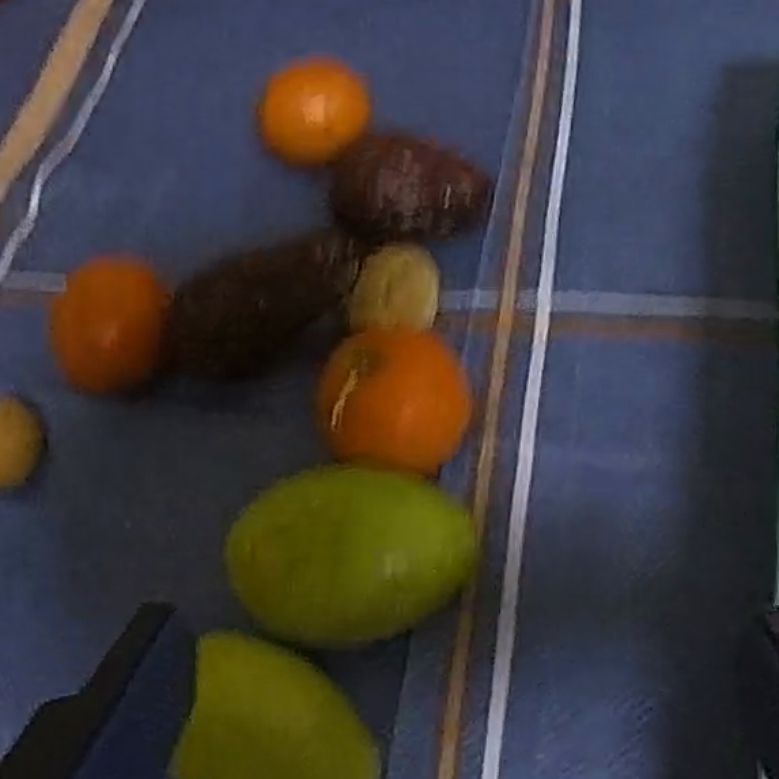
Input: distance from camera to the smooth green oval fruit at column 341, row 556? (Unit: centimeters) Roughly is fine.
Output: 16 cm
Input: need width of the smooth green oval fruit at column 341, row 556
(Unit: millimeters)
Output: 36 mm
